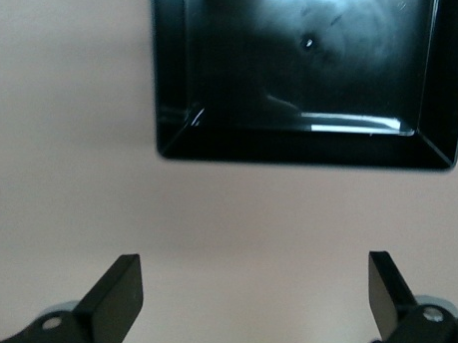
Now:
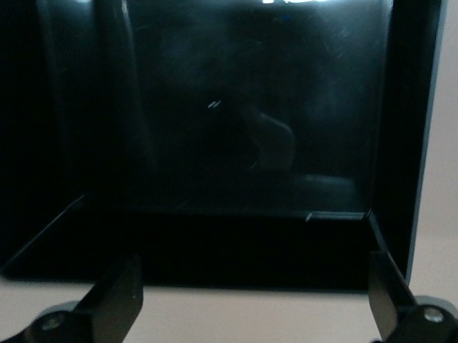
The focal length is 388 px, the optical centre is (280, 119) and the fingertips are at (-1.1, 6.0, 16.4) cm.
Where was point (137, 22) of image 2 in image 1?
out of view
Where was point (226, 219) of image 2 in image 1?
[309, 133]
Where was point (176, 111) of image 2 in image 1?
[277, 48]
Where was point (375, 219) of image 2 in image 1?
[424, 133]
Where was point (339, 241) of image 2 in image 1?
[399, 145]
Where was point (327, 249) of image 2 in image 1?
[391, 149]
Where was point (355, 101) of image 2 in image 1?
[411, 43]
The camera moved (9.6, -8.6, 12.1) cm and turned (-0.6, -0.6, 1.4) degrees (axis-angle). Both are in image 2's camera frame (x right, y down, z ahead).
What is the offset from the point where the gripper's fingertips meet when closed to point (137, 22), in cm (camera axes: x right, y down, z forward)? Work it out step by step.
Same point in image 1: out of view, so can't triangulate
Estimated depth: about 33.8 cm
Right of the camera: about -12.6 cm
Down from the camera: about -8.5 cm
From the fingertips = (right, down, depth) - fingertips = (-12.6, -8.5, 33.8) - (-1.1, 6.0, 16.4) = (-11.5, -14.5, 17.4) cm
Between the fingers? no
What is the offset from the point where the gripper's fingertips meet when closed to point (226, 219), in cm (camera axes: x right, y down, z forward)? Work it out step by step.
Same point in image 1: (309, 133)
Lens distortion: small
Corrected for the turn = (309, 133) rotated by (0.6, 0.6, -1.4) degrees = (313, 128)
Disparity in y = 128 - 219 = -91 px
Pixels from centre = 128 - 119 = 9 px
Depth = (focal length * move down - pixels from centre * move ahead) / disparity = (388 * (-8.6) - 9 * 12.1) / (-91) = (-3336.8 - 108.9) / (-91) = -3445.7 / (-91) = 37.9 cm
Right of the camera: about -5.4 cm
Down from the camera: about 9.9 cm
From the fingertips = (right, down, depth) - fingertips = (-5.4, 9.9, 37.9) - (-1.1, 6.0, 16.4) = (-4.3, 3.9, 21.5) cm
Between the fingers? no
